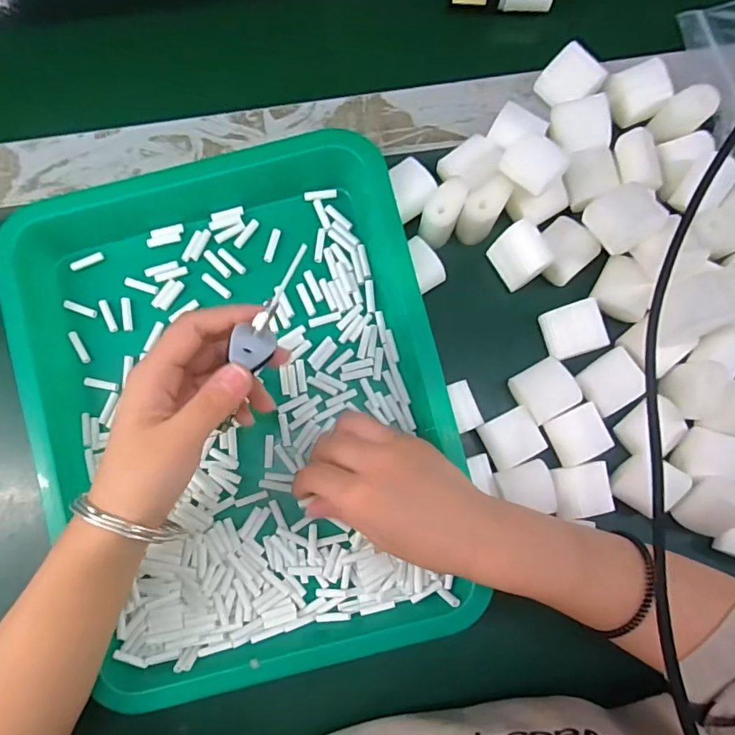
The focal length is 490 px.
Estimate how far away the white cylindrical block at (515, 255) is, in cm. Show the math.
Endpoints: (495, 271), (543, 237)
Physical span: about 3.9 cm
Apparent span = sqrt((543 - 495)^2 + (271 - 237)^2) = 59 px
Distance from the camera = focal length * physical span / apparent span = 490 * 3.9 / 59 = 32.4 cm
